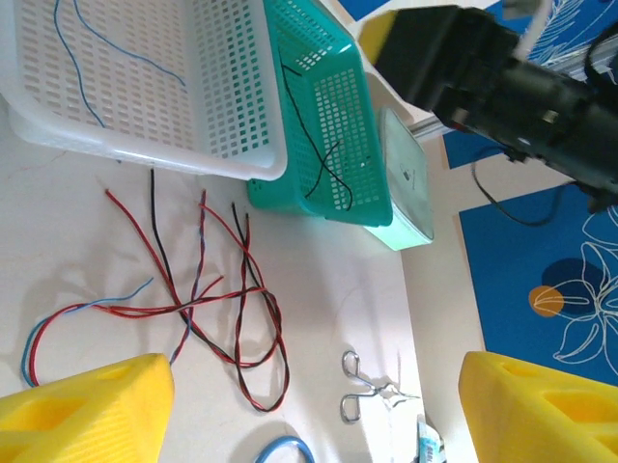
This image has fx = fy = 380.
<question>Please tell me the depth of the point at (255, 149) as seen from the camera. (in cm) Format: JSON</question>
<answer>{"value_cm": 41.2}</answer>
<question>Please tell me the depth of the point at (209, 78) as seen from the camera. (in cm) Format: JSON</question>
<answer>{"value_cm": 45.7}</answer>
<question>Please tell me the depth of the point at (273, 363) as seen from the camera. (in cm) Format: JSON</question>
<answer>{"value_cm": 47.7}</answer>
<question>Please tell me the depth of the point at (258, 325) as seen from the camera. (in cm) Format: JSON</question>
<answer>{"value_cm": 47.3}</answer>
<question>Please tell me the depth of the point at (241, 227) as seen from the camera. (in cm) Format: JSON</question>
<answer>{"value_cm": 48.9}</answer>
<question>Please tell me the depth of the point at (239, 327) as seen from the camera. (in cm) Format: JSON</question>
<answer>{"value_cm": 44.3}</answer>
